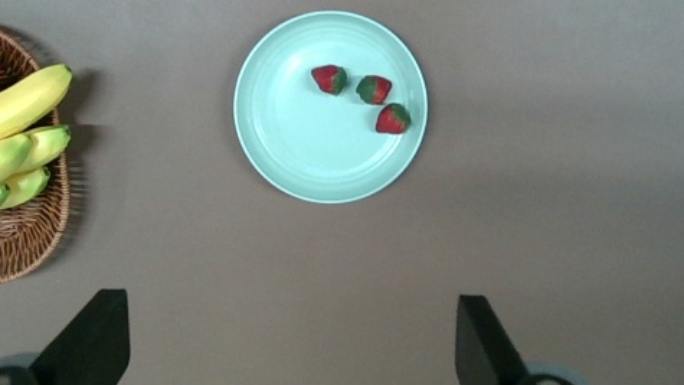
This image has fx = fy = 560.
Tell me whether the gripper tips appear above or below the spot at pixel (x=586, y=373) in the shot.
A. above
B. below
A
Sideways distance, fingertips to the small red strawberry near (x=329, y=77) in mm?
right by 10 mm
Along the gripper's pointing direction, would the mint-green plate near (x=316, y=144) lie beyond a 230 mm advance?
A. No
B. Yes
B
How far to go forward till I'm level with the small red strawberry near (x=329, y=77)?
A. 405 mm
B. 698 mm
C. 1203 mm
A
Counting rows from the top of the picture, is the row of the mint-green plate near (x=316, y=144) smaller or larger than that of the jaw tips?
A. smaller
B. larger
A
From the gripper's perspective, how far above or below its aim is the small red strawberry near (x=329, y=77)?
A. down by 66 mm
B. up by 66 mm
B
